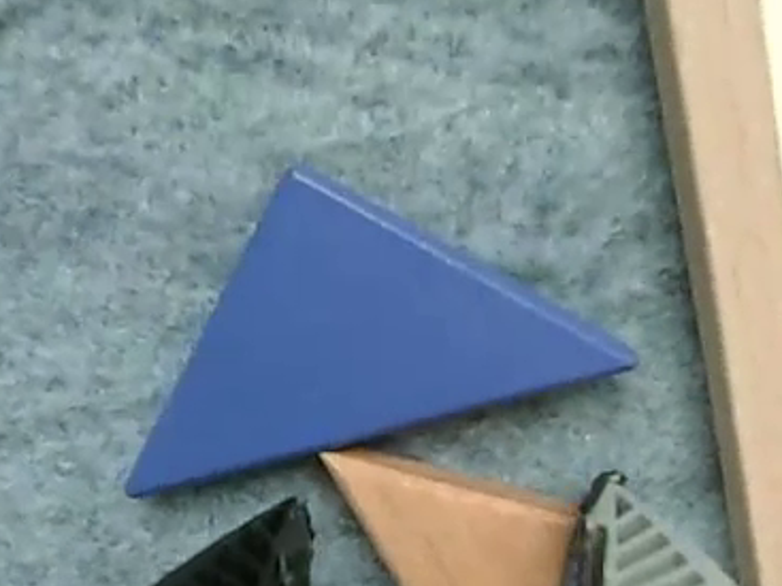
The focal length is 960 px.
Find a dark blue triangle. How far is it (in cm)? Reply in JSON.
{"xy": [352, 331], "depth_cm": 11.4}
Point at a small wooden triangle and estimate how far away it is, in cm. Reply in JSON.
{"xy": [476, 548], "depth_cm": 12.1}
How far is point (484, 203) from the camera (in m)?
0.120
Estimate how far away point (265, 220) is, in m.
0.111
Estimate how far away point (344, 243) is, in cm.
11.1
